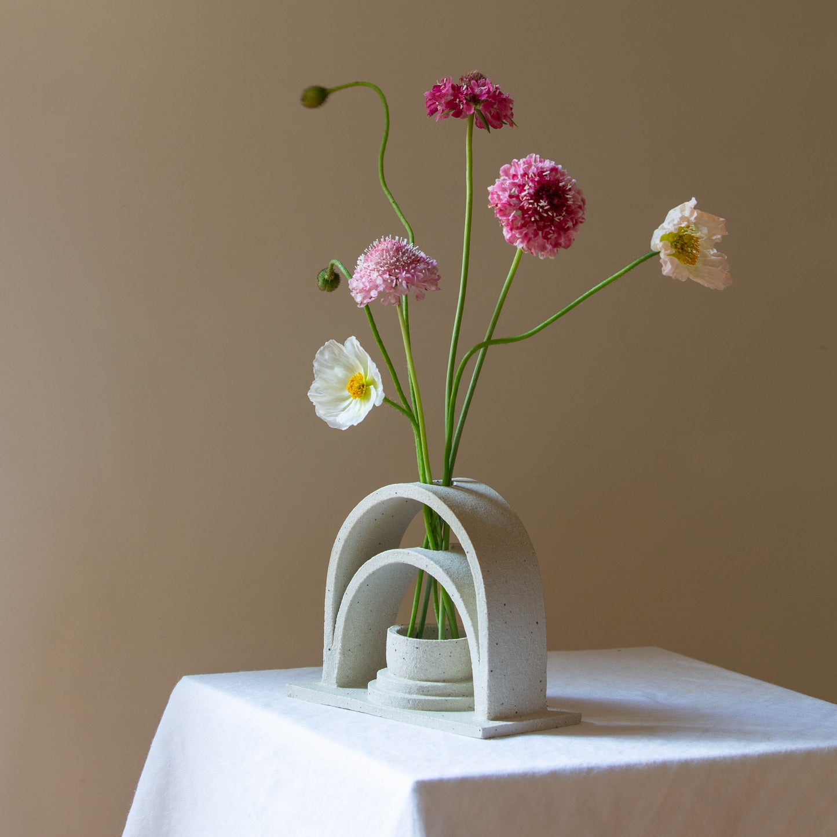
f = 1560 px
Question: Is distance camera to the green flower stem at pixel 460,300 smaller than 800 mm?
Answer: no

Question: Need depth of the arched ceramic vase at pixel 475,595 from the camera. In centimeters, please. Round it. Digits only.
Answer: 93

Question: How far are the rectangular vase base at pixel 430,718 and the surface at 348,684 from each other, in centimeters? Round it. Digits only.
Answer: 11

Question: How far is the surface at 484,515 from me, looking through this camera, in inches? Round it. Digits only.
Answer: 37

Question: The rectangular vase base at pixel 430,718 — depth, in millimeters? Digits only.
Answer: 918

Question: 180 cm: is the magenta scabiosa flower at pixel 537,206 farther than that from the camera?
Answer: no

